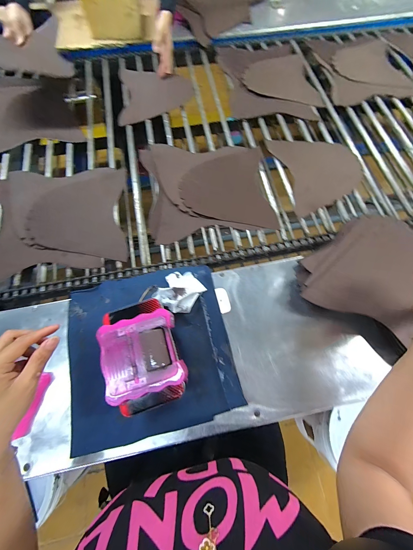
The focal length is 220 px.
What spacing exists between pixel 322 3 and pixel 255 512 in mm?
1547

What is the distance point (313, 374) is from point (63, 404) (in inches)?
18.52

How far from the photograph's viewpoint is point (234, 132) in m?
0.671

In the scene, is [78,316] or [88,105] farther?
[88,105]

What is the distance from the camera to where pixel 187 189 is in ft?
1.873

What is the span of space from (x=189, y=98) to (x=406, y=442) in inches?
37.30

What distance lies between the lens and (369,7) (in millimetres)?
866

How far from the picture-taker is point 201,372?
428mm

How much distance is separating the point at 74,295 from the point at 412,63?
50.62 inches

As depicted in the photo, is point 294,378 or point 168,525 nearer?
point 168,525

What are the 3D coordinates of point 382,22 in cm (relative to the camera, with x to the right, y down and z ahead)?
(69.9, -100.2, 88.4)

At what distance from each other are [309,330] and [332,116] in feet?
2.218

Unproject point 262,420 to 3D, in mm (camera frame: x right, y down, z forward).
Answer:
(100, 262, 406)

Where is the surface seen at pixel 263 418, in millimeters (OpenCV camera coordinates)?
(102, 259, 407)

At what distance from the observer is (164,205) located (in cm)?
55.4

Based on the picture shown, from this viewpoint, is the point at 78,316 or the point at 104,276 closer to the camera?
the point at 78,316

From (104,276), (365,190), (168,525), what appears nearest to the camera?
(168,525)

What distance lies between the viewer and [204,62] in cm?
76.7

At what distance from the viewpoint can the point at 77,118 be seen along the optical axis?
68.4 cm

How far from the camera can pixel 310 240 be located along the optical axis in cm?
54.6

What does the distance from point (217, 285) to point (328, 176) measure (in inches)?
17.52

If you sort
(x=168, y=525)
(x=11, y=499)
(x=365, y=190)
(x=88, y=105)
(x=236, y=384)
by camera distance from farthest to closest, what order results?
(x=88, y=105), (x=365, y=190), (x=236, y=384), (x=11, y=499), (x=168, y=525)

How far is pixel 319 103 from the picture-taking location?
2.312ft
